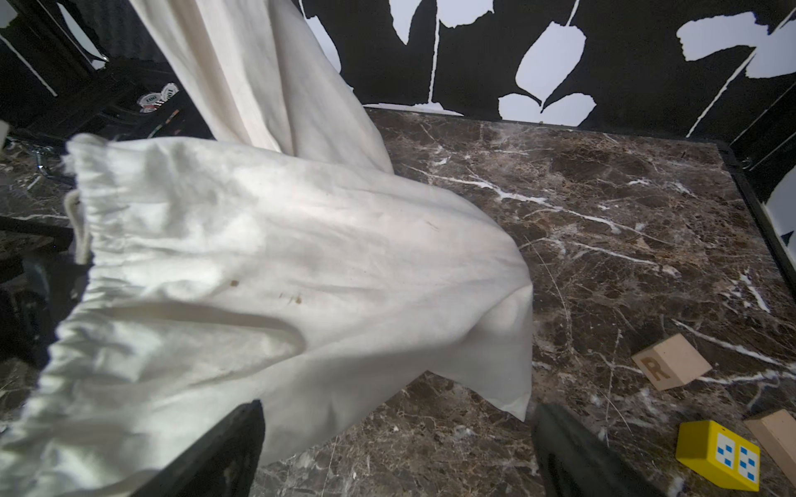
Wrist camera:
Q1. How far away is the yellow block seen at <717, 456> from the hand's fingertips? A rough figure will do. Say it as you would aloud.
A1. twenty-six centimetres

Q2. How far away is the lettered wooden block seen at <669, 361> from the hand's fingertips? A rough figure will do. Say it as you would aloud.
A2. twenty-six centimetres

